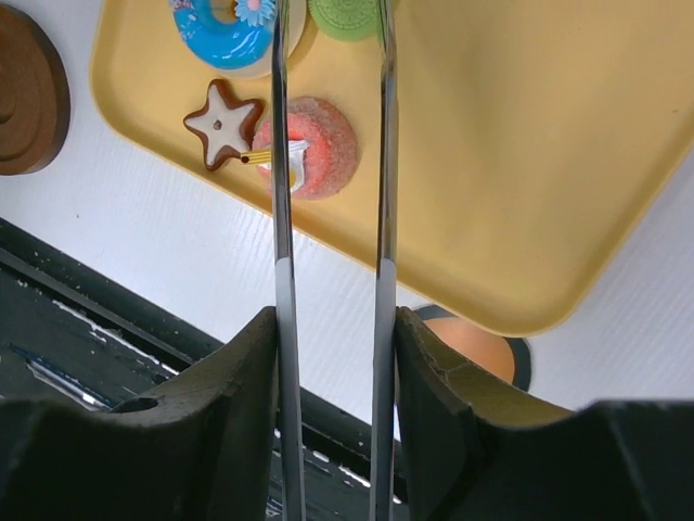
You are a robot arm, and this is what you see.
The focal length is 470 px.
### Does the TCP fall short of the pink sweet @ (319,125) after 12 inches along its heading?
nope

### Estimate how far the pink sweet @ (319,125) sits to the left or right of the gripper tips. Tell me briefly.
0.4 inches to the left.

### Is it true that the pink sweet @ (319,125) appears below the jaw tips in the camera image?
Nope.

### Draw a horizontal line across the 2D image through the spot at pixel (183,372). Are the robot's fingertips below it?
Nope.

